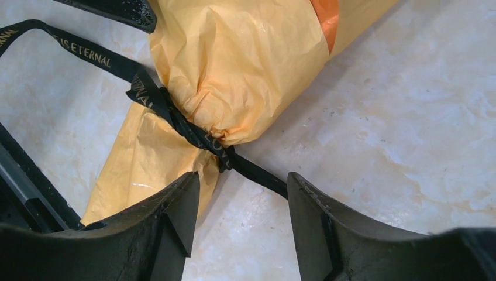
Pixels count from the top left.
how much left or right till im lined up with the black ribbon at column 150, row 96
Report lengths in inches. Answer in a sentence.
The side-to-side move that centers the gripper on the black ribbon at column 150, row 96 is 2.8 inches to the left.
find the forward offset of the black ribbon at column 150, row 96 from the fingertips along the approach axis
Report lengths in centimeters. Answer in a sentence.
The along-axis distance from the fingertips to the black ribbon at column 150, row 96 works out to 7.3 centimeters.
